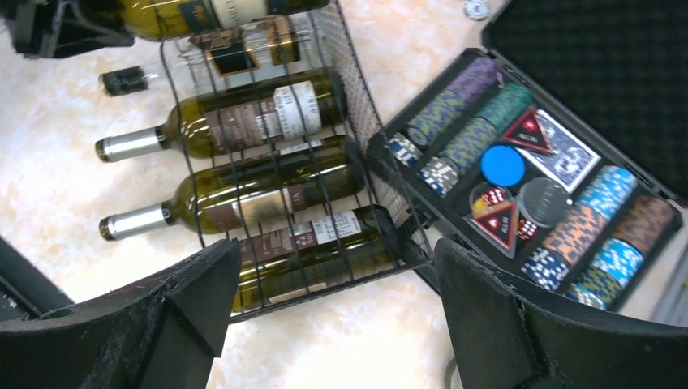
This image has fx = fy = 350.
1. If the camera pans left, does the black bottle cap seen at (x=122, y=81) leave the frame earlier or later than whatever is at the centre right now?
later
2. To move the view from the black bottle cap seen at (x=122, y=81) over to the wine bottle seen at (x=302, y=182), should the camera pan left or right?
right
